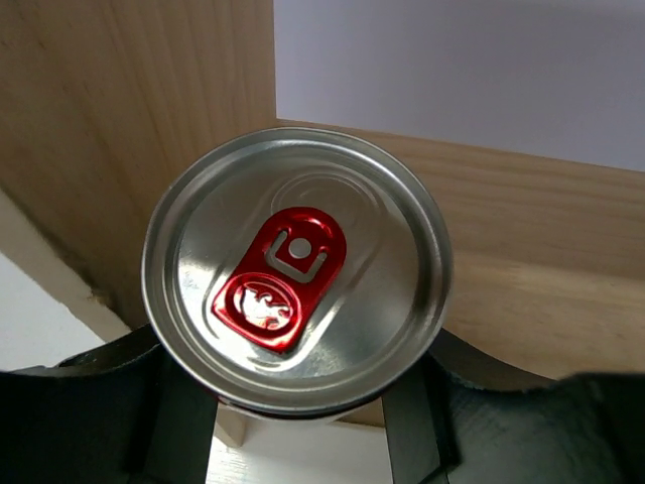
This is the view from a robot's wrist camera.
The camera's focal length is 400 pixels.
Need depth of the silver red-tabbed aluminium can at (297,277) from the camera. In metres, please. Digits only. 0.085
For the log: distance between the point at (158,466) and the silver red-tabbed aluminium can at (297,277) in metres? Digits only. 0.048
Camera-to-point at (295,415) range in metres? Digits only. 0.078
camera to the point at (521,87) distance pls
In metres, please. Digits only. 0.372
What's the depth to the point at (30,379) in metres? Digits only. 0.045
